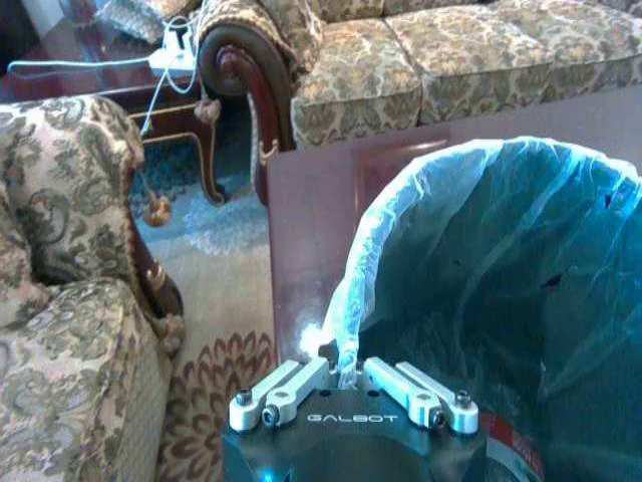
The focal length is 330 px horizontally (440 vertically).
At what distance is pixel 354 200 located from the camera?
0.771m

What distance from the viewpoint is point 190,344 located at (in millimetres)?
1160

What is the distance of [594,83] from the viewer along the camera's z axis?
4.324 feet

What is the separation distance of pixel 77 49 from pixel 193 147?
60.2 centimetres

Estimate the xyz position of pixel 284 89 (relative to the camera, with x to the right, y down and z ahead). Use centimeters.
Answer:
(-15.6, -43.4, 122.8)

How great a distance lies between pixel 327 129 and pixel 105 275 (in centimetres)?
82.1

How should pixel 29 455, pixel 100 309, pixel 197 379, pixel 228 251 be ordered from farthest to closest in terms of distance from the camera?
pixel 228 251 → pixel 197 379 → pixel 100 309 → pixel 29 455

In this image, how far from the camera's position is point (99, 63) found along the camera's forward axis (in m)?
1.310

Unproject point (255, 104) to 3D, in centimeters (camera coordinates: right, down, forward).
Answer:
(-26.7, -39.1, 122.9)

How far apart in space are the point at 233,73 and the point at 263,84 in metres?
0.109

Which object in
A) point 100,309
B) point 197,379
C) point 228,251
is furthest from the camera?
point 228,251

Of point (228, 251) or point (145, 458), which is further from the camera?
point (228, 251)

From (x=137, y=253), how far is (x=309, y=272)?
506 millimetres

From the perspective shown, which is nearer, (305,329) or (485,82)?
(305,329)

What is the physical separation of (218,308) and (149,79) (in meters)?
0.703

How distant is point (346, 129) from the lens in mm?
1263

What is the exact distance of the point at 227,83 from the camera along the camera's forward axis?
3.874ft

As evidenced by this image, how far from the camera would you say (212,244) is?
55.67 inches

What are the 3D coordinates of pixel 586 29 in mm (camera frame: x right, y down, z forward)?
(1099, -672, 1361)

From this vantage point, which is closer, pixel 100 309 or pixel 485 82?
pixel 100 309

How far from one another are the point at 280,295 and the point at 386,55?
1024 mm

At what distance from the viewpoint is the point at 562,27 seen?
54.80 inches

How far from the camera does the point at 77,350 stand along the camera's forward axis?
653 mm
